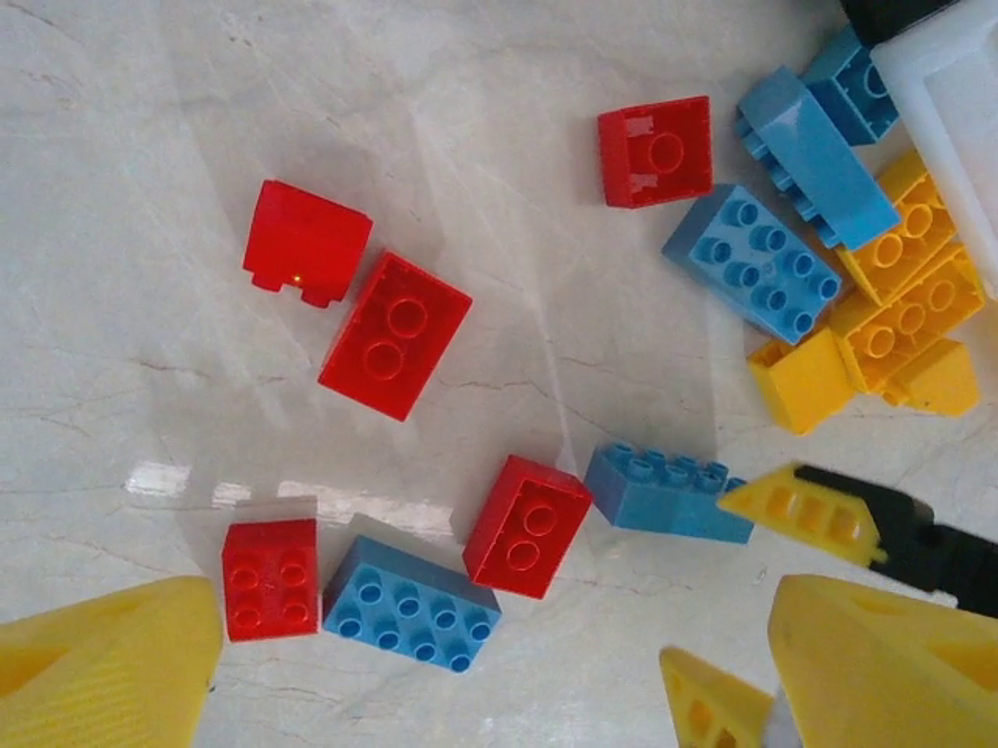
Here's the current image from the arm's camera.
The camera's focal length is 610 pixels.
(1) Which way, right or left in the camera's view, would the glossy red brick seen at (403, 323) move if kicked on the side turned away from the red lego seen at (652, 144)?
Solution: Right.
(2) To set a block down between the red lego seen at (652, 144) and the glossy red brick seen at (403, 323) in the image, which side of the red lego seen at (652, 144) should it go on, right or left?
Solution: Left.
